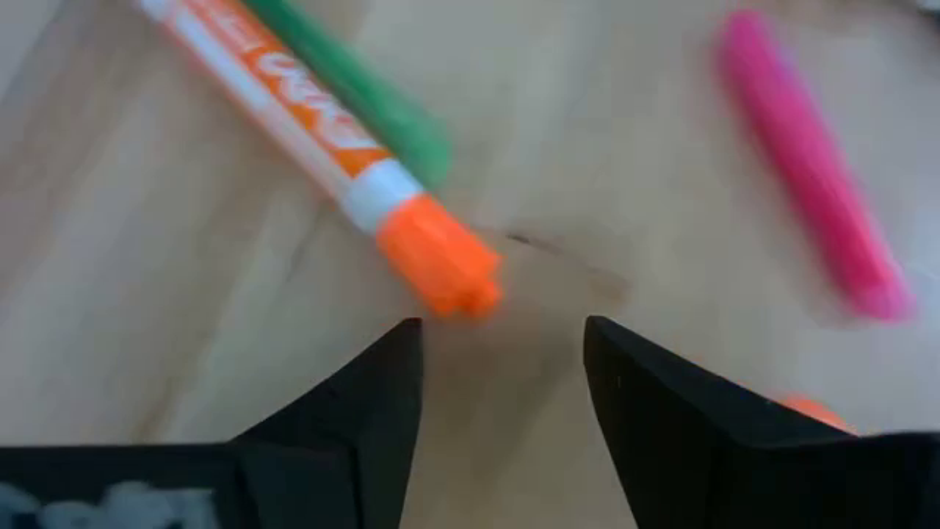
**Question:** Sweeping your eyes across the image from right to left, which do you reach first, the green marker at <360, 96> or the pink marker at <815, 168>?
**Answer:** The pink marker.

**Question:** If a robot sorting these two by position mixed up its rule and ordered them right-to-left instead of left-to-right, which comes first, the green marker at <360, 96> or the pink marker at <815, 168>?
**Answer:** The pink marker.

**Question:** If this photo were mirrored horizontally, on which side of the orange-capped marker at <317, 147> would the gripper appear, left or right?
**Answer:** Left.

